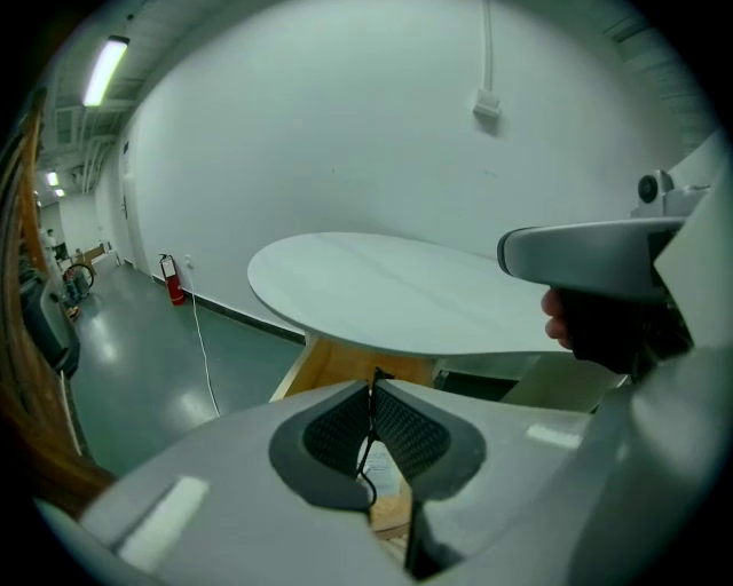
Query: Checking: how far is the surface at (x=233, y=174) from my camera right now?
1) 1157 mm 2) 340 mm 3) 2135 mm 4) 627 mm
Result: 4)
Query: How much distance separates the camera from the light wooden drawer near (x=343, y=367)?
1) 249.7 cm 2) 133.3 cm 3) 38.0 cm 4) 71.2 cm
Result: 3)
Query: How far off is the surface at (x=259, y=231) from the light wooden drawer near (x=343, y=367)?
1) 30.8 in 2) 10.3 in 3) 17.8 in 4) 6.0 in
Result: 1)
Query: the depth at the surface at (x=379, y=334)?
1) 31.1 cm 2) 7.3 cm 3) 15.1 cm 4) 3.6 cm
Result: 3)
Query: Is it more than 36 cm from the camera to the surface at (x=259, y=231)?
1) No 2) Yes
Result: 2)
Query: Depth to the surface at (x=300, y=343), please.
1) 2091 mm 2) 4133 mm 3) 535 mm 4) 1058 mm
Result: 4)
